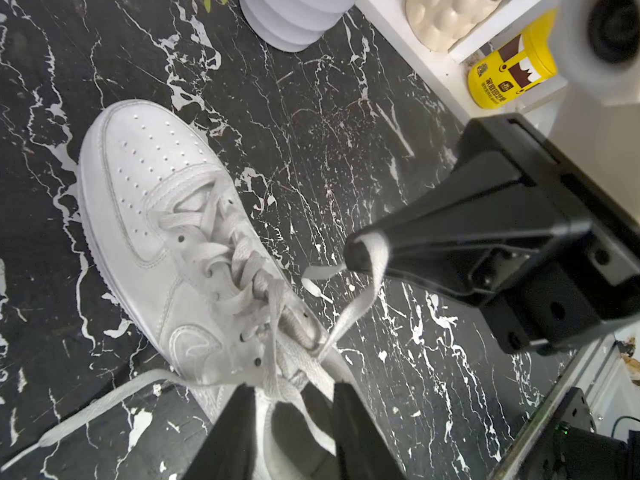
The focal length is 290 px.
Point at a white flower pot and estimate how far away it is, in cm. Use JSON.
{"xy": [444, 10], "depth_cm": 36.6}
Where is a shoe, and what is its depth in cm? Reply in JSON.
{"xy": [193, 277], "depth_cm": 15.8}
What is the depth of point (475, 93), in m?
0.438
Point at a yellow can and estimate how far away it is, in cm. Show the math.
Location: (518, 65)
Edges: (506, 44), (536, 84)
Span in pixels = sqrt((536 - 506)^2 + (84 - 44)^2) = 50 px
Actual span: about 6.6 cm
Distance = focal length * actual span / span in pixels = 290 * 6.6 / 50 = 38.3 cm
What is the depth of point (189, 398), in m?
0.209
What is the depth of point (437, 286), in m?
0.149
